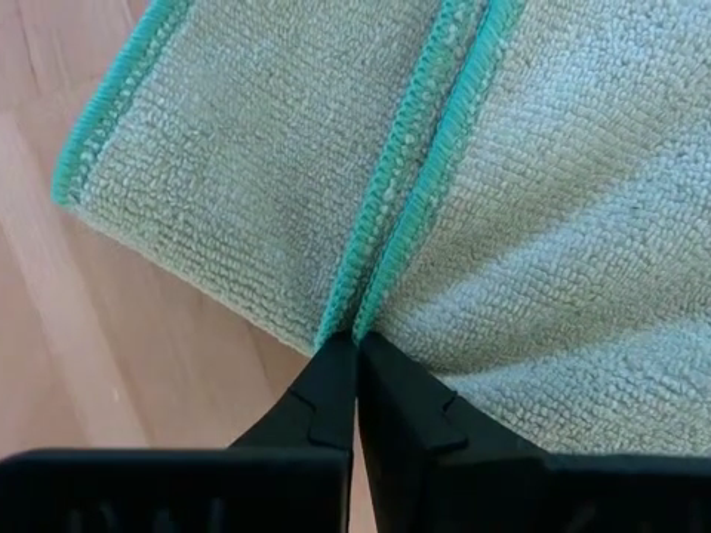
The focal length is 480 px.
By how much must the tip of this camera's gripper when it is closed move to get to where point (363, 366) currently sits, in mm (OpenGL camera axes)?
(1, 2, 22)

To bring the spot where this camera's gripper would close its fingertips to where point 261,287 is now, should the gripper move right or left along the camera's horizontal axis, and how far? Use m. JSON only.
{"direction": "left", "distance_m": 0.021}

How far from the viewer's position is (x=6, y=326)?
4.07 inches

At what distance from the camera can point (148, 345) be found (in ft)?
0.351

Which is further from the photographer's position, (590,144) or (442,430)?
(590,144)

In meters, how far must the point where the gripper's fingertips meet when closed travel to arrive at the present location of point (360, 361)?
0.021

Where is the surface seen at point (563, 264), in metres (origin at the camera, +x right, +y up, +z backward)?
(0.042, 0.000, -0.102)

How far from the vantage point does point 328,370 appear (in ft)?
0.268

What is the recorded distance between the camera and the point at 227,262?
0.331 feet

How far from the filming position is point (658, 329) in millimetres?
105

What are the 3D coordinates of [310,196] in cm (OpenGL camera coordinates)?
(-1.0, 1.5, -10.3)

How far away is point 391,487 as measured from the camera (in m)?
0.075

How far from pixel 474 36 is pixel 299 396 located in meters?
0.082

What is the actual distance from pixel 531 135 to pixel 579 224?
0.021m

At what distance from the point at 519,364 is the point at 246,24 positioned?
0.306ft

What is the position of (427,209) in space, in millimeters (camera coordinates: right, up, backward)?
(14, 12, -100)

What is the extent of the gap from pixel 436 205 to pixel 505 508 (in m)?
0.068

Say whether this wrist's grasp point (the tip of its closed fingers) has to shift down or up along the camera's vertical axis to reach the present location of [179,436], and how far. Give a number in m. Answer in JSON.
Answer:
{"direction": "down", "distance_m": 0.019}

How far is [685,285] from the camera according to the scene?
10.4cm

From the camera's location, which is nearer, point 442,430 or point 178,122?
point 442,430

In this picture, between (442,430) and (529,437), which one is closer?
(442,430)

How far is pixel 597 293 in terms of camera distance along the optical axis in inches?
4.05

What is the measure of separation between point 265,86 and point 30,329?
3.04 inches

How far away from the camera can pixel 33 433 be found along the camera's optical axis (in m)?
0.105

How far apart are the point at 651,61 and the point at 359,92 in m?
0.060
